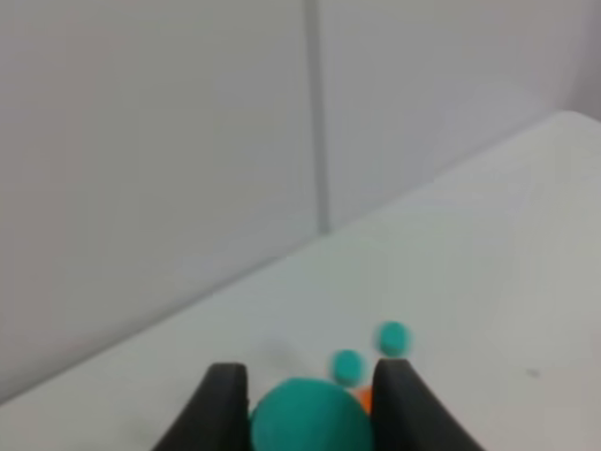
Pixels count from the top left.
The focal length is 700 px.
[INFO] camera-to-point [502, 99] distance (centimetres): 74.5
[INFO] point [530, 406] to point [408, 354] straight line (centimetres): 9.8
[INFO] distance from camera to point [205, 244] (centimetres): 58.6
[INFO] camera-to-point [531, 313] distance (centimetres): 59.6
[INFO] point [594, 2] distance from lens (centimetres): 75.3
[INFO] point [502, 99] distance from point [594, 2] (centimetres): 14.1
